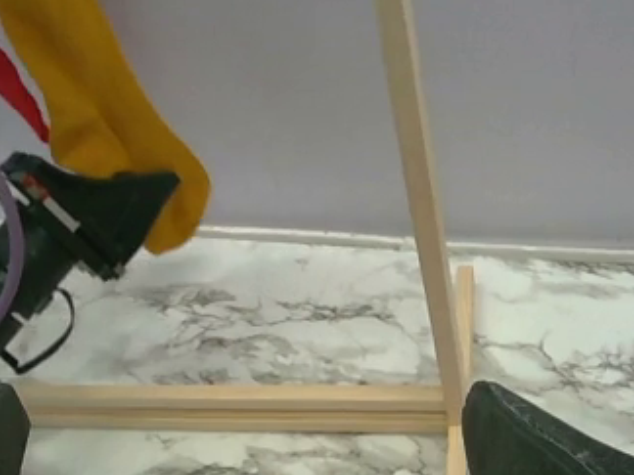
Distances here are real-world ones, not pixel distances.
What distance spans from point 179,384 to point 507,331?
0.261m

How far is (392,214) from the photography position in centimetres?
66.9

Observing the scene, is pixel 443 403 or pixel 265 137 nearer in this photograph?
pixel 443 403

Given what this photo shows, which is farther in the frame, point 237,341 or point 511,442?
point 237,341

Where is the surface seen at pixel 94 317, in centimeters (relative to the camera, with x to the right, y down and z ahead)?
(-20.5, 7.4, 69.4)

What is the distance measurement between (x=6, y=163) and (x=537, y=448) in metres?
0.465

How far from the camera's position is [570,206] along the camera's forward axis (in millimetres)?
606

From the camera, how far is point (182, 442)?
569mm

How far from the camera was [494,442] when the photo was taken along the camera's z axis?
5.15 inches

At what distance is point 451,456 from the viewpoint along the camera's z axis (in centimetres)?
48.8

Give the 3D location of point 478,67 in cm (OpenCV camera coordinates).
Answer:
(11.0, -11.5, 54.3)

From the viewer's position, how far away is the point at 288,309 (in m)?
0.647

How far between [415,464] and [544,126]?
255mm

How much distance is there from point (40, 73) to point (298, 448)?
12.12 inches

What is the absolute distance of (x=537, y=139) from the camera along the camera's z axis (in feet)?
1.878

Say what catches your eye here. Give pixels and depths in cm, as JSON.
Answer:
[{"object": "mustard sock", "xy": [90, 51], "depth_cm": 48.6}]

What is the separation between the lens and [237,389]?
54.2cm
